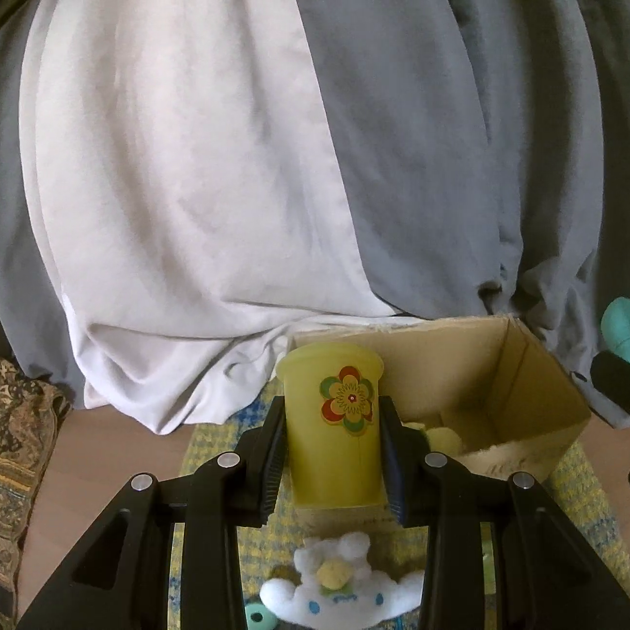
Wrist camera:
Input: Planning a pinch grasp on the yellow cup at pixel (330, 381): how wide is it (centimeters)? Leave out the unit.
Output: 3.1
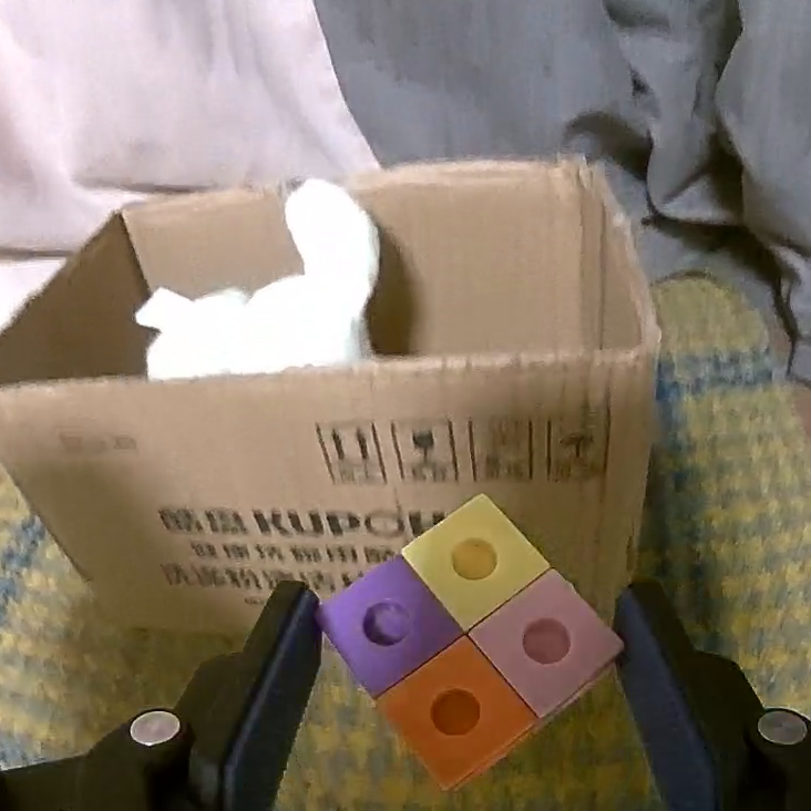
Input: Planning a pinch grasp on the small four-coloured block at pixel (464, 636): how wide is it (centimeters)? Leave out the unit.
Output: 3.7
